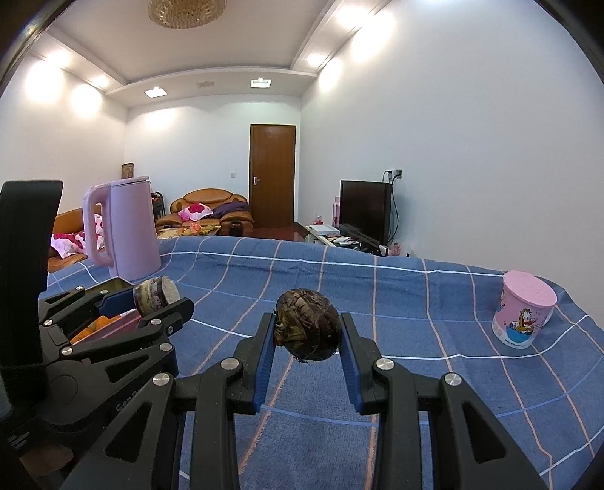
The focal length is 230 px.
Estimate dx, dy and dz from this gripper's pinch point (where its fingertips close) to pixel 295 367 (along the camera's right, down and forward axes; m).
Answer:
(-0.011, 0.076, 0.094)

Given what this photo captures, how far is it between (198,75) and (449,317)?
419.1 cm

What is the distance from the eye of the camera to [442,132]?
1.025 metres

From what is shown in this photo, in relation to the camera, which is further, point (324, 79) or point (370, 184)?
point (324, 79)

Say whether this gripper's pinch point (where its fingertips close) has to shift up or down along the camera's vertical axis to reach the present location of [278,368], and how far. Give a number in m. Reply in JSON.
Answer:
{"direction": "down", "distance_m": 0.077}

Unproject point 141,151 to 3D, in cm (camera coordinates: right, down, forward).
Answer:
(-311.5, -206.3, 326.7)

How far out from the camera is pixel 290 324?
105 millimetres

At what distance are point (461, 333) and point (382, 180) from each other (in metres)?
1.683

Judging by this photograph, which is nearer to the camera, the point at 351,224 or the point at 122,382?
the point at 122,382

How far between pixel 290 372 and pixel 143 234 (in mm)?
413

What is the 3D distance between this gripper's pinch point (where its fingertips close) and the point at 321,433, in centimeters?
10.5

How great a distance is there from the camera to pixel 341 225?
7.232ft

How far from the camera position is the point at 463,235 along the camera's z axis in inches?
40.24

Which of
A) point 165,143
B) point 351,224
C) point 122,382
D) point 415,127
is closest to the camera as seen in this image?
point 122,382

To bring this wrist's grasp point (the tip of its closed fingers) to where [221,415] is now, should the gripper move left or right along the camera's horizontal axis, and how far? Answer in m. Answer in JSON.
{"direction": "left", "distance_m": 0.024}

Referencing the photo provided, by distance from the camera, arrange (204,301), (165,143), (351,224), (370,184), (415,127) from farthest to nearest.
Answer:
1. (165,143)
2. (351,224)
3. (370,184)
4. (415,127)
5. (204,301)

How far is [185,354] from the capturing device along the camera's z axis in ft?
0.736

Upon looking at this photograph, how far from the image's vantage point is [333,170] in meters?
2.671

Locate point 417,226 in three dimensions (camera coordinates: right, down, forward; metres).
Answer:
(0.746, -0.219, 1.395)

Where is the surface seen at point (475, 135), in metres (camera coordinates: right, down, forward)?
(0.867, -0.631, 0.807)

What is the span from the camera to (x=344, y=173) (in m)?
2.411

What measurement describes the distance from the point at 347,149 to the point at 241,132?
8.306 feet

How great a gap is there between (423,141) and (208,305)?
151.0 cm

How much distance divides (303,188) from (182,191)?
2.280 m

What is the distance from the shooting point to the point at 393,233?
164.6 centimetres

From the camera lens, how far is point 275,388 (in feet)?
0.638

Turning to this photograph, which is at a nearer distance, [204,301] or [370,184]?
[204,301]
